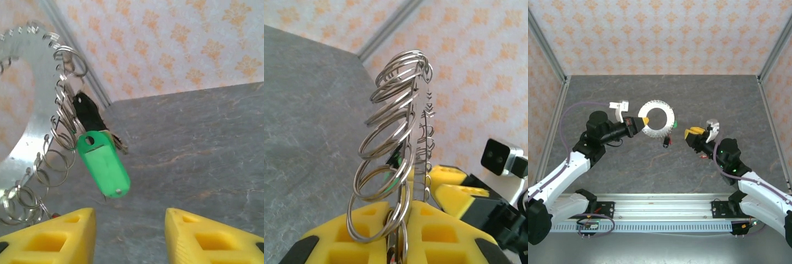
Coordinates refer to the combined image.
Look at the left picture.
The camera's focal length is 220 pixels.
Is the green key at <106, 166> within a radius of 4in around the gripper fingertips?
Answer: yes
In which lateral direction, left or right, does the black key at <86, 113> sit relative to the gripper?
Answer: left
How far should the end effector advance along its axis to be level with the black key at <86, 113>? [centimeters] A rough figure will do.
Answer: 6cm
